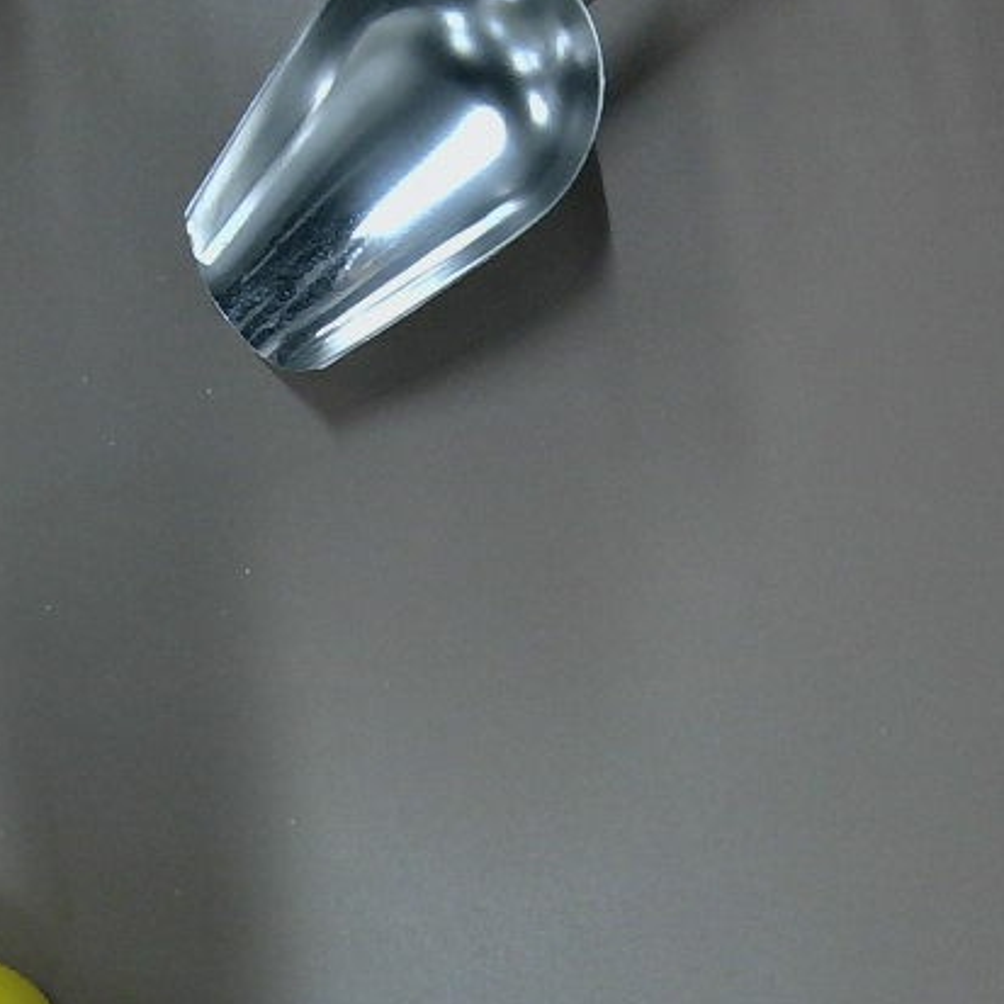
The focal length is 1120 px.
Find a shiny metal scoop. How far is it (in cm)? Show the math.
Pixel: (421, 125)
Opposite edges: (290, 53), (520, 232)
Size in the image = sqrt((520 - 290)^2 + (232 - 53)^2) = 291 px
Actual size: about 9.3 cm
Distance = focal length * actual size / size in the image = 1120 * 9.3 / 291 = 35.8 cm
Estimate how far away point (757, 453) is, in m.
0.38
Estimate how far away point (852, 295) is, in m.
0.38
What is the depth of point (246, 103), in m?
0.39
